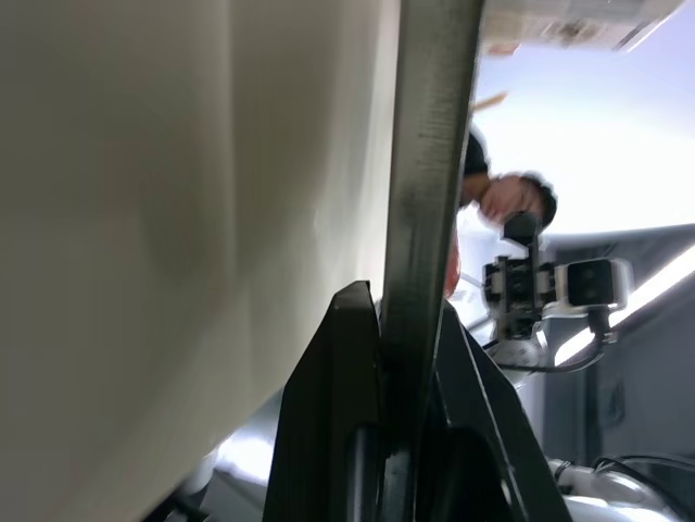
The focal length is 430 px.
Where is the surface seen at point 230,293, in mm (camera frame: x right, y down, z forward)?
(-25, 7, 92)

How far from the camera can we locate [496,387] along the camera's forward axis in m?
0.066

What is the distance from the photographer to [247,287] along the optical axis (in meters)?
0.097

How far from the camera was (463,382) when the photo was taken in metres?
0.063

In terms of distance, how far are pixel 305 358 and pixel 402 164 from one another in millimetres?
36

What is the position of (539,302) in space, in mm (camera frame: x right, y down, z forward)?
(172, 37, 380)

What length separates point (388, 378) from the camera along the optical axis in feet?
0.210

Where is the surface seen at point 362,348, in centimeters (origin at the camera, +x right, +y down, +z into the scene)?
(0.2, 1.4, 6.8)

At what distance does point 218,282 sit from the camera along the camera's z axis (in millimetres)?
88

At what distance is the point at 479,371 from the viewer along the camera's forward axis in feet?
0.221

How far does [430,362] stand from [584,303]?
350 millimetres

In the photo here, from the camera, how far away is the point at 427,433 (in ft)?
0.205

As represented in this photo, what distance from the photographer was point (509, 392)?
67mm

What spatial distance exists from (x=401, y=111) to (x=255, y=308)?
0.062 m

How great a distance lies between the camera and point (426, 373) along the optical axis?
2.45 inches
